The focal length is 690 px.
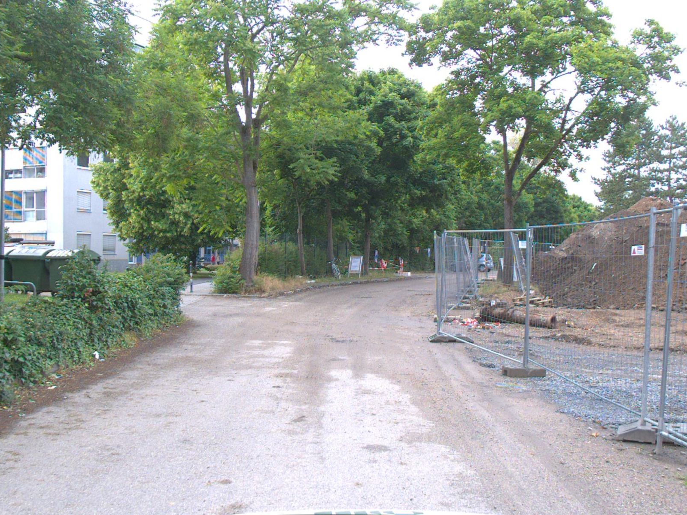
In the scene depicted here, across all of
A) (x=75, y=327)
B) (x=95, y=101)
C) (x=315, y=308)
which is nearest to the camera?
(x=75, y=327)

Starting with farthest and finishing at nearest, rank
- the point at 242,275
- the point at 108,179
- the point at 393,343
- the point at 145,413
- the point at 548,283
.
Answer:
the point at 108,179, the point at 548,283, the point at 242,275, the point at 393,343, the point at 145,413

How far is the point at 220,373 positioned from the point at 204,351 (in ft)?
6.37

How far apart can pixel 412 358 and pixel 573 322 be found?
6.56m

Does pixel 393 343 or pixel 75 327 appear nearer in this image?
pixel 75 327

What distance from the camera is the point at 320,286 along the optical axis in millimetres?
28492

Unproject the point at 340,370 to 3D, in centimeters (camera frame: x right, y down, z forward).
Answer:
(-4, 146, 942)

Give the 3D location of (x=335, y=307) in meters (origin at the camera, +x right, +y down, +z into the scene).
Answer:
(-0.22, 1.35, 19.55)

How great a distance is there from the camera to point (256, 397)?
24.5 ft

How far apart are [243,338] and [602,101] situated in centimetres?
1344

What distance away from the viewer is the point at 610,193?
7964 centimetres

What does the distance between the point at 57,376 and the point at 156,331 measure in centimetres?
472

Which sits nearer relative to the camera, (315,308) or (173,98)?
(173,98)

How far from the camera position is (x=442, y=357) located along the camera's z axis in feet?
35.5

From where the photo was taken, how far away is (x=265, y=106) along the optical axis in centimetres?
2199

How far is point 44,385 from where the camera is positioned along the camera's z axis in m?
7.59

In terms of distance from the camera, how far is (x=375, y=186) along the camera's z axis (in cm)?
3456

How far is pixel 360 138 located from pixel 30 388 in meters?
22.4

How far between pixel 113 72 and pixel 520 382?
6.58 metres

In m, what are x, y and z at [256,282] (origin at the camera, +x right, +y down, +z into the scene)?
(-3.00, 0.81, 23.84)

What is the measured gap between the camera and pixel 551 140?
2562cm

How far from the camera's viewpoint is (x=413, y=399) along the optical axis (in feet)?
25.3

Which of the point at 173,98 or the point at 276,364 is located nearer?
the point at 276,364
